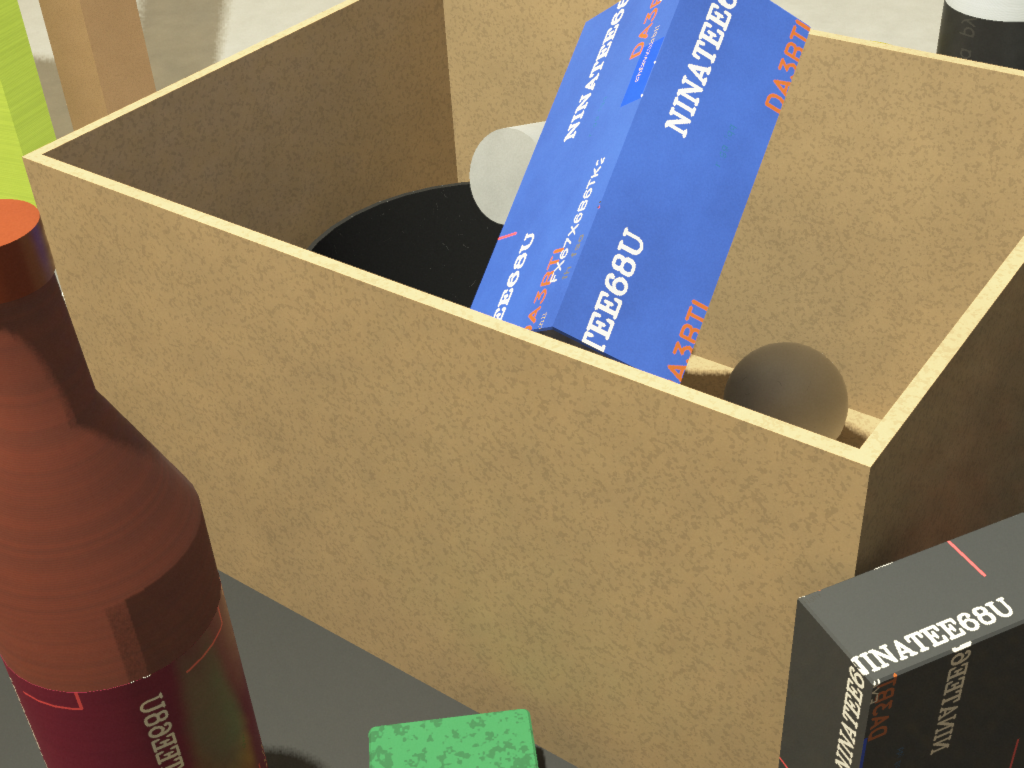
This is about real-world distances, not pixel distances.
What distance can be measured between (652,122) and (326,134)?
10.94 inches

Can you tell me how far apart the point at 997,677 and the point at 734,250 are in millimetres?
387

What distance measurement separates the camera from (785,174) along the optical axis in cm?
70.2

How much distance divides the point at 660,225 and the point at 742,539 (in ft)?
0.451

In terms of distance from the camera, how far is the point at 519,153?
2.123 feet

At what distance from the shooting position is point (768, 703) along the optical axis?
0.470m

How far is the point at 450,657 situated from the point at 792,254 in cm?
30.1

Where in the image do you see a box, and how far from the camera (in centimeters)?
[643,177], 50.7 centimeters

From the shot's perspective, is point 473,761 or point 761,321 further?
point 761,321

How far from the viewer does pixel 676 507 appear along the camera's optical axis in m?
0.446

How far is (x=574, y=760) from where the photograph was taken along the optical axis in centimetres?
56.9

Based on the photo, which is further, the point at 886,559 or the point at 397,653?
the point at 397,653

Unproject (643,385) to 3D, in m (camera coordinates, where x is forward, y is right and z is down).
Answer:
(0.425, 0.043, 0.000)

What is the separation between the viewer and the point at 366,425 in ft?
1.742

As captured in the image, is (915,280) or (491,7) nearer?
(915,280)

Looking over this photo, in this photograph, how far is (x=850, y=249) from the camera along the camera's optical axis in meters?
0.702

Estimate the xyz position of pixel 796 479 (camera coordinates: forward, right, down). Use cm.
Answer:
(40.6, 8.8, 3.0)

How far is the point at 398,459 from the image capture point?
0.530 m
